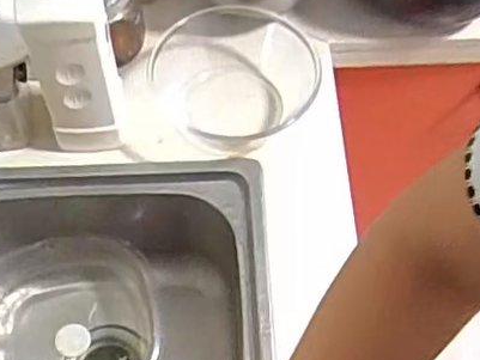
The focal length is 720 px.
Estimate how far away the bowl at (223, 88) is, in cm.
84.7
